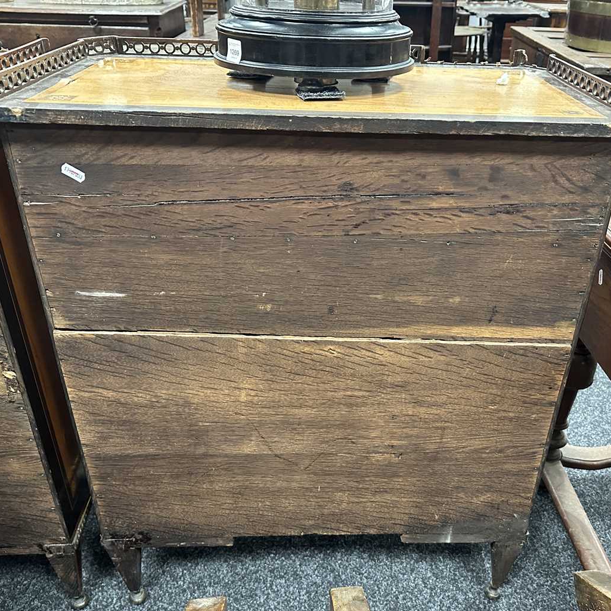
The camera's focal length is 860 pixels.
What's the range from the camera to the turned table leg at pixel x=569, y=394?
~1.79 m.
